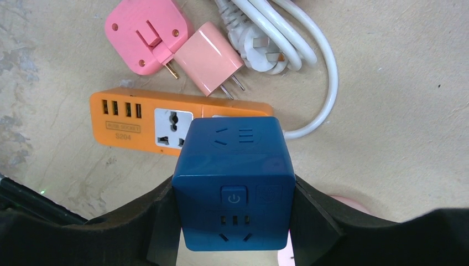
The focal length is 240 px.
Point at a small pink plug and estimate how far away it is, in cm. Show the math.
Pixel: (207, 58)
Edge pixels: (194, 82), (233, 49)
Apparent size = sqrt((233 - 194)**2 + (82 - 49)**2) = 51 px
Real size ~ 4.0 cm
Depth = focal length * real size / apparent size = 240 * 4.0 / 51 = 18.8 cm
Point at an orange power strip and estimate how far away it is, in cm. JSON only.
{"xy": [142, 118], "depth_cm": 20.4}
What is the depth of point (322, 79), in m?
0.202
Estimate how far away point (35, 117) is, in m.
0.258
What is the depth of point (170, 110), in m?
0.197
